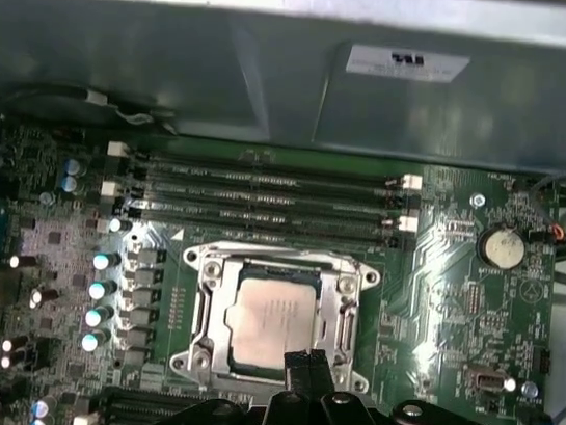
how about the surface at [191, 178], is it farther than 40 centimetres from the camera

no

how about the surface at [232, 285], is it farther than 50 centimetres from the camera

no

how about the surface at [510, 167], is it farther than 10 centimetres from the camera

yes

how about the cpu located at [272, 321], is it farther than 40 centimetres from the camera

no

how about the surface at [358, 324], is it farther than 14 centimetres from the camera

yes

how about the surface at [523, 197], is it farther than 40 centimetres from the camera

no

